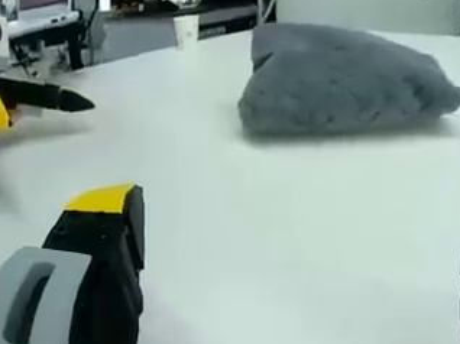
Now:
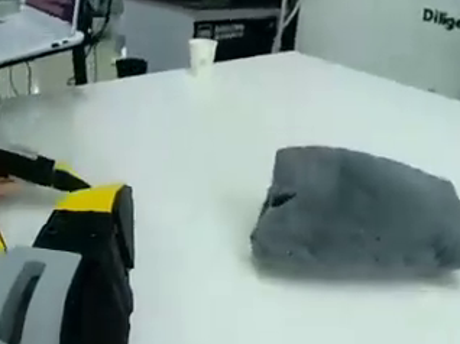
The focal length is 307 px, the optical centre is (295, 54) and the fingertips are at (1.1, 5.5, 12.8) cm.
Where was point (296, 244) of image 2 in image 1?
[281, 94]
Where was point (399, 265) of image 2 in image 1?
[383, 106]
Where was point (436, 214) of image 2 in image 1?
[409, 59]
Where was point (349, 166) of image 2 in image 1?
[319, 32]
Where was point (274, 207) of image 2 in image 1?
[257, 70]
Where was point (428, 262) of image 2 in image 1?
[409, 98]
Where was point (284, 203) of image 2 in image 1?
[264, 62]
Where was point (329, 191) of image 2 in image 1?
[304, 48]
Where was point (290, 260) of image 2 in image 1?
[278, 114]
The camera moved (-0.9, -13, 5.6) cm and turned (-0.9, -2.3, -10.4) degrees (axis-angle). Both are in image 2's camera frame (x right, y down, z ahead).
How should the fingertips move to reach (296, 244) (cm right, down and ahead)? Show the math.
Same point in image 1: (281, 94)
Lens distortion: too large to triangulate
Depth ≈ 22.5 cm
Right of the camera ≈ 0.1 cm
Down from the camera ≈ 16.1 cm
Offset = (right, down, depth) - fingertips = (0.1, 16.1, 22.5) - (1.1, 5.5, 12.8) = (-1.0, 10.6, 9.7) cm
Is that point where the fingertips would close? no
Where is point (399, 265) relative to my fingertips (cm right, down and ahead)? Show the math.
Same point in image 1: (383, 106)
Lens distortion: too large to triangulate
Depth ≈ 21.6 cm
Right of the camera ≈ 9.4 cm
Down from the camera ≈ 18.9 cm
Offset = (right, down, depth) - fingertips = (9.4, 18.9, 21.6) - (1.1, 5.5, 12.8) = (8.3, 13.4, 8.8) cm
Is that point where the fingertips would close? no
